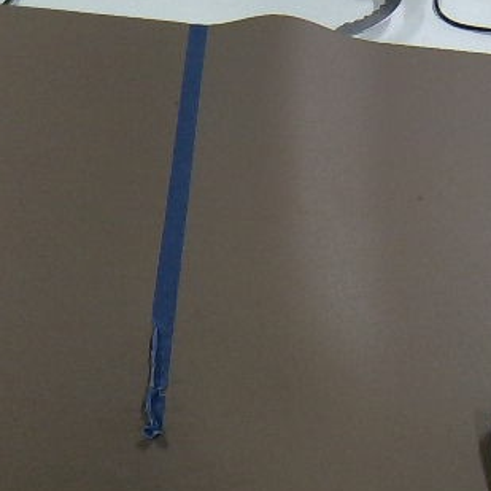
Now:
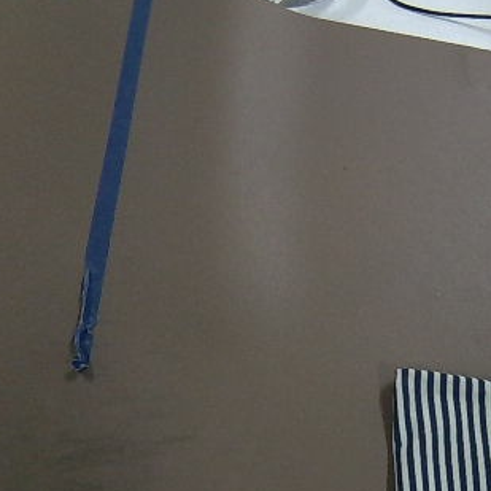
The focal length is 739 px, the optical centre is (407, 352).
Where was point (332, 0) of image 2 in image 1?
[386, 26]
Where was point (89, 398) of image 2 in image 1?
[164, 468]
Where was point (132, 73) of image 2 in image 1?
[191, 115]
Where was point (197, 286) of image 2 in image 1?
[273, 337]
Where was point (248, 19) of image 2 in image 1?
[307, 50]
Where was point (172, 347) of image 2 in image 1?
[250, 406]
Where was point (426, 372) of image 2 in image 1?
out of view
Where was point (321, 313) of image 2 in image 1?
[408, 359]
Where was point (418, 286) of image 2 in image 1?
out of view
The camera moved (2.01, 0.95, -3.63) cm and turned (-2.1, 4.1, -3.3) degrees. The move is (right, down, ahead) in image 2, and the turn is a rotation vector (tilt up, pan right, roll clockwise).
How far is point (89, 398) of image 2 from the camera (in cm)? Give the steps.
Match in image 1: (164, 468)
Lens distortion: small
Corrected for the turn = (164, 468) rotated by (2.1, -4.1, 3.3) degrees = (100, 427)
Disparity in y = 427 − 398 = 29 px
Pixels from centre = 427 − 352 = 75 px
Depth = (focal length × move down − pixels from centre × move ahead) / disparity = (739 × 0.95 − 75 × (-3.63)) / 29 = (702.05 − (-272.25)) / 29 = 974.3 / 29 = 33.6 cm
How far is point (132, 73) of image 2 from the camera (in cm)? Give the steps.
Match in image 1: (191, 115)
Lens distortion: small
Corrected for the turn = (191, 115) rotated by (2.1, -4.1, 3.3) degrees = (145, 65)
Disparity in x = 145 − 132 = 13 px
Pixels from centre = 145 − 407 = -262 px
Depth = (focal length × move right − pixels from centre × move ahead) / disparity = (739 × 2.01 − (-262) × (-3.63)) / 13 = (1485.39 − 951.06) / 13 = 534.33 / 13 = 41.1 cm
